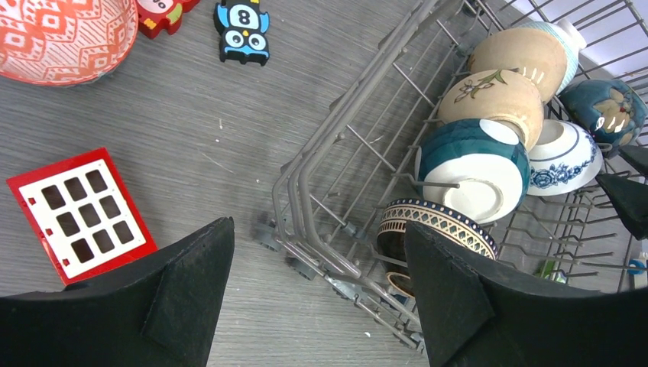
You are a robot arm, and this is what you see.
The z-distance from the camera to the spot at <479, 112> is 34.5 centimeters.
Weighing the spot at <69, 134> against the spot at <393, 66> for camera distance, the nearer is the spot at <69, 134>.
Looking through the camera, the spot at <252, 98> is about 34.7 centimeters away.
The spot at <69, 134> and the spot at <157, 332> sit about 26.9 centimeters from each other.
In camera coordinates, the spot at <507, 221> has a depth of 49.9 centimeters.
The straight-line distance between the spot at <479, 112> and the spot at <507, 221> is 23.4 centimeters.
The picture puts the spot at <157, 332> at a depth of 8.1 centimeters.
